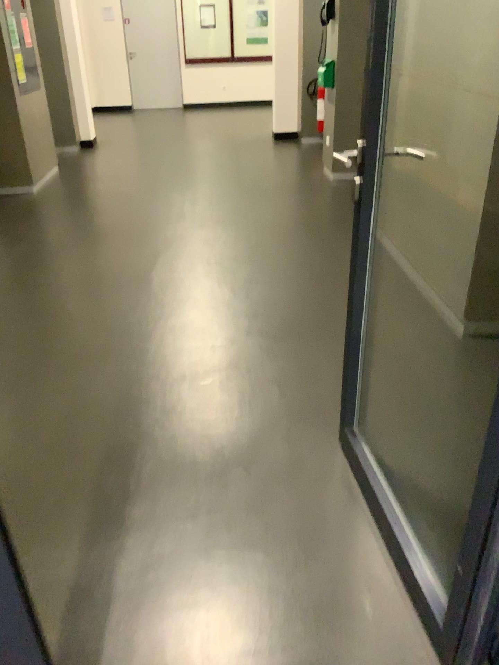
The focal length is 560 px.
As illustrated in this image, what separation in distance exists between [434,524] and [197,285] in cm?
209

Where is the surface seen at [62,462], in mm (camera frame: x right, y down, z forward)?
(-676, 499, 2020)

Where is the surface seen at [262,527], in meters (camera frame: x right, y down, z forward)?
(0.04, 0.63, 1.73)

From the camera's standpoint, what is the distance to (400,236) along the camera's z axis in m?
3.28

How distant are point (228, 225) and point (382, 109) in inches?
115

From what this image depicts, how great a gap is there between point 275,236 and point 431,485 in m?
2.60

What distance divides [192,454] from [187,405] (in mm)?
317

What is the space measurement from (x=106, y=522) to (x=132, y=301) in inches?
64.9

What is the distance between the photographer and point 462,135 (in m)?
2.59

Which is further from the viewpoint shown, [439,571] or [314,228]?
[314,228]

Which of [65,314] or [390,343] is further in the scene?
[65,314]

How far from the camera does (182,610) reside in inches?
58.6

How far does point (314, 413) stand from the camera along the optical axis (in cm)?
223

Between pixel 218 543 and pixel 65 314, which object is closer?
pixel 218 543

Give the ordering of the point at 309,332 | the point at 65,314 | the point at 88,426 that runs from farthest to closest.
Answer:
the point at 65,314 → the point at 309,332 → the point at 88,426

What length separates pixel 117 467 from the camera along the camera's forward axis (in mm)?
1992

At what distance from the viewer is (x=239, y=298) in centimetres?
321

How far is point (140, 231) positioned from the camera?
4340 millimetres

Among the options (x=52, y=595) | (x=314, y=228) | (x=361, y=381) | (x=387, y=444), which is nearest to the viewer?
(x=52, y=595)

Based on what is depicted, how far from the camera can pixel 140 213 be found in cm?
475

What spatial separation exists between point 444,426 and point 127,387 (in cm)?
132

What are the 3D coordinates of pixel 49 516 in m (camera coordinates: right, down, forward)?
(-0.64, 0.62, 1.80)

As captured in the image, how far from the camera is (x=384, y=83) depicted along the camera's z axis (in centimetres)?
147
